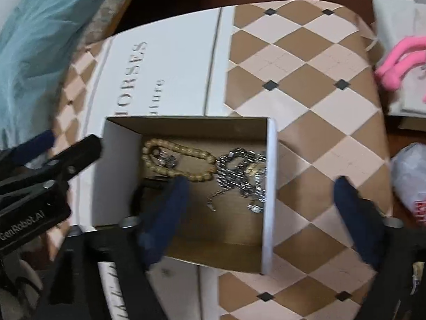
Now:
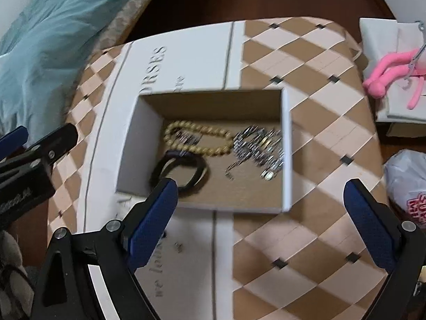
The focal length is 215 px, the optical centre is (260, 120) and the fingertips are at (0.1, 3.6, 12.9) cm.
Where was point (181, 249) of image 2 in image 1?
[168, 273]
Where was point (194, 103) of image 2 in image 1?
[170, 124]
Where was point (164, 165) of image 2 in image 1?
[143, 190]
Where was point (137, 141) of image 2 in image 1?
[110, 167]
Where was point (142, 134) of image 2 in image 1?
[116, 158]
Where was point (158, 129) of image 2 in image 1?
[136, 147]
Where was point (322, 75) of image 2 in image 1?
[328, 79]
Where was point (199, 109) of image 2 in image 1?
[177, 129]
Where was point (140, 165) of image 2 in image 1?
[118, 192]
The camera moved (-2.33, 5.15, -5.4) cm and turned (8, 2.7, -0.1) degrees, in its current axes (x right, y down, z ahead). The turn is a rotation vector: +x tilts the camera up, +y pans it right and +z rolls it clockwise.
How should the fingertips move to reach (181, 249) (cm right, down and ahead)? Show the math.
Same point in image 1: (168, 273)
Lens distortion: too large to triangulate
Depth ~ 21.0 cm
Right of the camera ~ -9.4 cm
Down from the camera ~ 15.2 cm
From the fingertips = (right, down, depth) - fingertips = (-9.4, 15.2, 21.0) - (0.1, 3.6, 12.9) = (-9.5, 11.6, 8.1) cm
Between the fingers? no
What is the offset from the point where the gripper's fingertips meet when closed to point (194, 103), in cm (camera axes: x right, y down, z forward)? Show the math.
Same point in image 1: (170, 124)
Lens distortion: small
With the camera's turn undone = (170, 124) rotated by (-8, -2.7, 0.1) degrees = (157, 155)
Parallax in y = 155 - 103 = 52 px
Pixels from centre = 155 - 120 = 35 px
Depth = (focal length * move down - pixels from centre * move ahead) / parallax = (215 * 5.15 - 35 * (-5.4)) / 52 = (1107.25 - (-189)) / 52 = 1296.25 / 52 = 24.9 cm
Right of the camera ~ -8.0 cm
Down from the camera ~ -2.1 cm
From the fingertips = (right, down, depth) - fingertips = (-8.0, -2.1, 24.9) - (0.1, 3.6, 12.9) = (-8.1, -5.7, 12.0) cm
Between the fingers? no
